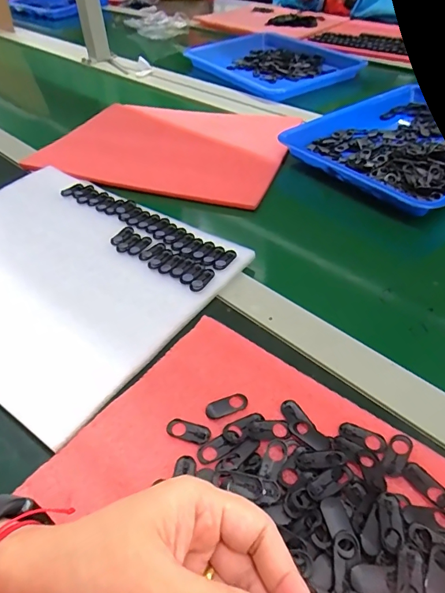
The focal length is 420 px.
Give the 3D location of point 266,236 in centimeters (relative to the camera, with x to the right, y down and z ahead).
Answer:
(8.3, -11.4, 79.5)

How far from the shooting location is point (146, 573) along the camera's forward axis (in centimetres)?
16.5

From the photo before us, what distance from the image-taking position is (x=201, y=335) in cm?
36.4

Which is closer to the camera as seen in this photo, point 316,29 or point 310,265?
point 310,265

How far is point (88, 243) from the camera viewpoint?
460 mm

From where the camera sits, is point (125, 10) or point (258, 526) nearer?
point (258, 526)

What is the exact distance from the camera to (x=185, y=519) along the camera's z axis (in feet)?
0.618

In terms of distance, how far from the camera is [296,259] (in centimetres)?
84.6

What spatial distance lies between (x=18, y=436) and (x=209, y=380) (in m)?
0.149

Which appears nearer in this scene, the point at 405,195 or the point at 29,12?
the point at 405,195

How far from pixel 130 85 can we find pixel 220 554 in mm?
995

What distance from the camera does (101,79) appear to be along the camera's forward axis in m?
1.006

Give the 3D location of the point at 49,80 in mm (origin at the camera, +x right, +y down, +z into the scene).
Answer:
(-440, -551, 1073)

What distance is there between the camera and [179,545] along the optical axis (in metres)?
0.184

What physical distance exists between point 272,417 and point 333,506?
0.238 ft

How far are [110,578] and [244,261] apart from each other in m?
0.311

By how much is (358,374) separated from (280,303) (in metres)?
0.092

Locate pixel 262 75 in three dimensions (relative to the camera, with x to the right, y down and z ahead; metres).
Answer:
(0.085, -0.470, 0.894)

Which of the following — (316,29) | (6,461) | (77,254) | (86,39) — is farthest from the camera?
(316,29)

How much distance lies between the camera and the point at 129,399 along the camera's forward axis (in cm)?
32.5

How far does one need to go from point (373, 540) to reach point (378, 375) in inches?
5.30

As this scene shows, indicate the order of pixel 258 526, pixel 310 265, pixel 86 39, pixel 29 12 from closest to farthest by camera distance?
pixel 258 526 < pixel 310 265 < pixel 86 39 < pixel 29 12

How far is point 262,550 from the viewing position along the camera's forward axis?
7.59 inches
